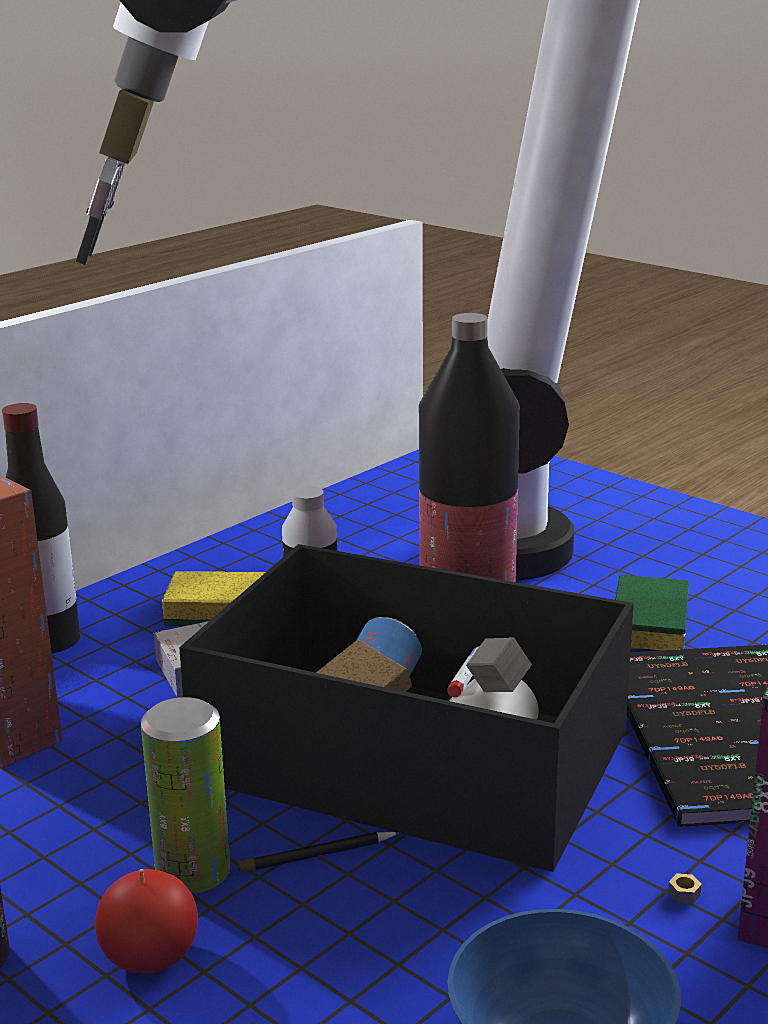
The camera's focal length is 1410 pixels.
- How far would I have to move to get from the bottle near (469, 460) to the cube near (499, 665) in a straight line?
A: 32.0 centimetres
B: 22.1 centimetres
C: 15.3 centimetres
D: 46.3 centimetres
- B
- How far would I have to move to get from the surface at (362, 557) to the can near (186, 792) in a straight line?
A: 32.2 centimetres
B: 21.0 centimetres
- A
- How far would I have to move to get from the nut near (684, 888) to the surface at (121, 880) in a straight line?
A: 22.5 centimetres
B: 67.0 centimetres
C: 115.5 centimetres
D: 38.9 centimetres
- D
